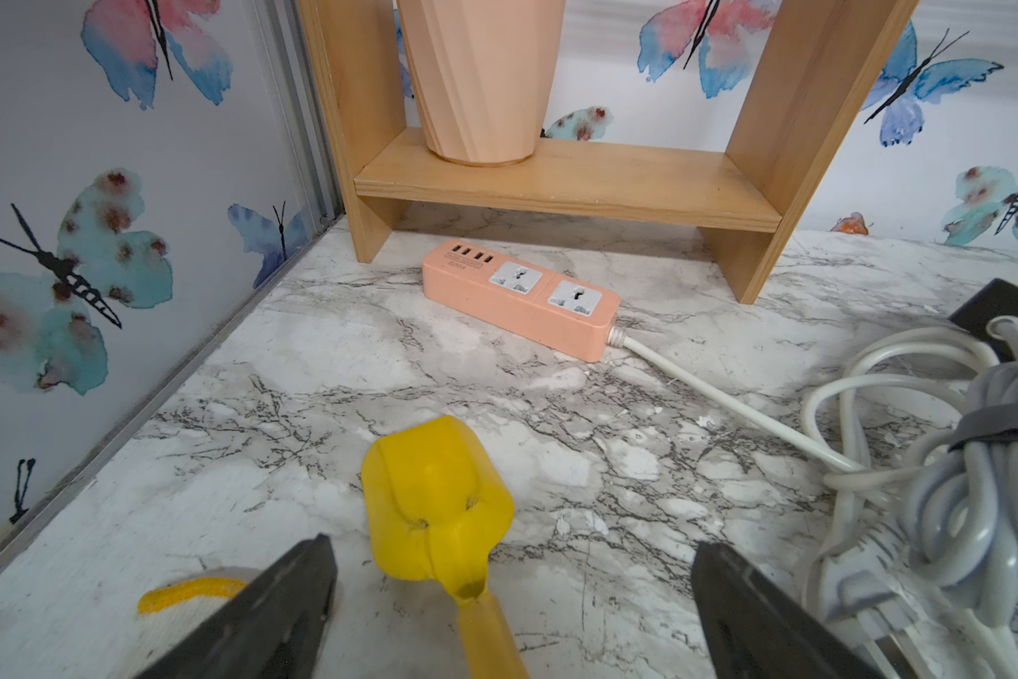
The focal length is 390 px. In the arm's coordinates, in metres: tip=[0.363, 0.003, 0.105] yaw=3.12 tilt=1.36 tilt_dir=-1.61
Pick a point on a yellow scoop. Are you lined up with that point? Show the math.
Yellow scoop: at (438, 498)
Going straight down, the gripper lands at: (500, 651)
Gap right in the picture ≈ -0.029 m
Gap up in the picture ≈ 0.054 m
Picture right, in the arm's axes = (cos(yaw), sin(yaw)) = (cos(3.12), sin(3.12)) = (-1.000, 0.022)
Picture up, in the arm's axes = (-sin(yaw), cos(yaw)) = (-0.022, -1.000)
Move = gap right × picture right + gap up × picture up = -0.029 × (-1.000, 0.022) + 0.054 × (-0.022, -1.000) = (0.028, -0.055) m
New position = tip + move = (0.363, 0.003) + (0.028, -0.055) = (0.391, -0.052) m
Length of the move = √(0.028² + (-0.055)²) = 0.062 m
Lined up (within 0.02 m)? 0.062 ≥ 0.02, so no
